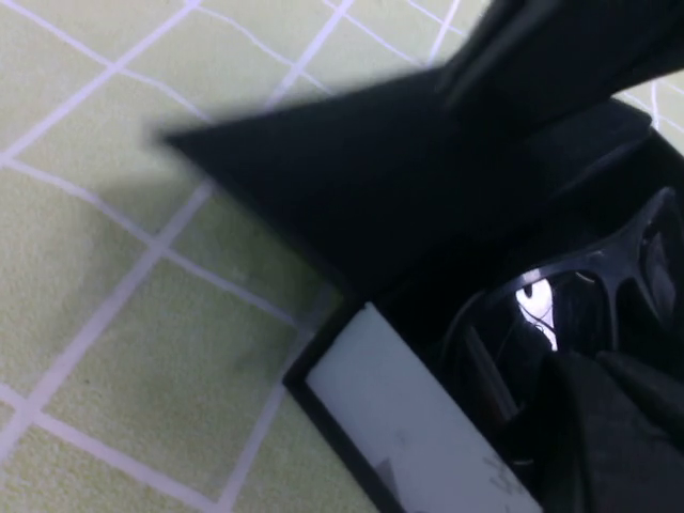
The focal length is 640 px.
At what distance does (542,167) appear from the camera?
0.173 meters

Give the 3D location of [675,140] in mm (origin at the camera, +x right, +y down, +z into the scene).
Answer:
(164, -60, 315)

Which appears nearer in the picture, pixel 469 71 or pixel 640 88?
pixel 469 71

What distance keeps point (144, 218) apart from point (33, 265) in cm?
2.8

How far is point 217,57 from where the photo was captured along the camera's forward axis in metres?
0.199

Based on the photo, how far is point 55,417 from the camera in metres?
0.119

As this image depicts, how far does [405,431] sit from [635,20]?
100mm

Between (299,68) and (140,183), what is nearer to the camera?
(140,183)

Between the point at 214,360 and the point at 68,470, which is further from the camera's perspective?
the point at 214,360

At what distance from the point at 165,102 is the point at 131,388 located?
0.085 meters

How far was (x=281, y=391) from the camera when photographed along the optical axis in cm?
14.2

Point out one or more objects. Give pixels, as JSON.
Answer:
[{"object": "black glasses", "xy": [609, 262]}]

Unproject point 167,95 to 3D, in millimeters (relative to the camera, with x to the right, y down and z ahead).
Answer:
(-47, -47, 180)

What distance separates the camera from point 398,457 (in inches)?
5.16

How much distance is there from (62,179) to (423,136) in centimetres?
8.6

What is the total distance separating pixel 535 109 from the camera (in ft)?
0.508

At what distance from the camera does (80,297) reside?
5.28 inches

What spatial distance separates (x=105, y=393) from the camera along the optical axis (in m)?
0.125
